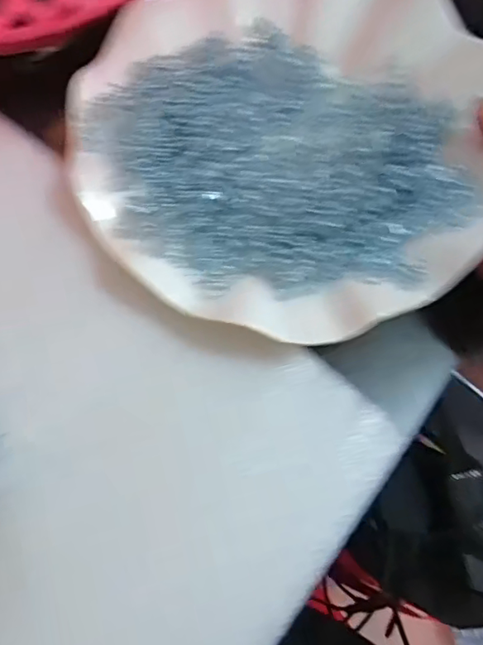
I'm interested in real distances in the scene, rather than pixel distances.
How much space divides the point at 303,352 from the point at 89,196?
4.34 inches

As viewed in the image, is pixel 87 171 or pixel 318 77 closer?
pixel 87 171

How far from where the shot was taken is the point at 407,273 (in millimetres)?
213

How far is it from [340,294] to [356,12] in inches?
5.82

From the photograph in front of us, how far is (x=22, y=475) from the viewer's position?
202mm

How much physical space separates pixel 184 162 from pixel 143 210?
0.030 m

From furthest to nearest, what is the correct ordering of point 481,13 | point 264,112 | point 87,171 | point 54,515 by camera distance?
point 481,13, point 264,112, point 87,171, point 54,515

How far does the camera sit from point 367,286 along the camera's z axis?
213 mm

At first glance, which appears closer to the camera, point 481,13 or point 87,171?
point 87,171

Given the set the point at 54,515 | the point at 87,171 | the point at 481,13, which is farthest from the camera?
the point at 481,13

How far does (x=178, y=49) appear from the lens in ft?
0.834

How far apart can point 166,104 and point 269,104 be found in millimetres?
47

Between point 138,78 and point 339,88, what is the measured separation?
9.2 centimetres

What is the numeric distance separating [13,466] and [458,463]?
0.506 m

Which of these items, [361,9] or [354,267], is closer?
[354,267]

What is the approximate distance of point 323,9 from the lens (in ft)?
0.876

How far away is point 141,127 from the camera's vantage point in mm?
234

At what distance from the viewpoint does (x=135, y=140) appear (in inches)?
9.11

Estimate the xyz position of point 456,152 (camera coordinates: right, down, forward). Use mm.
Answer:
(88, -69, 227)

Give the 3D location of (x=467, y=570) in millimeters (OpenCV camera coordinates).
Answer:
(230, 253, 547)

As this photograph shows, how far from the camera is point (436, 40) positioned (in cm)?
25.4

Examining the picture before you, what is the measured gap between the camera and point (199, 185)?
0.227 meters

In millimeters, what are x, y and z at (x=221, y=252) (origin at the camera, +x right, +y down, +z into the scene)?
(-8, -28, 217)
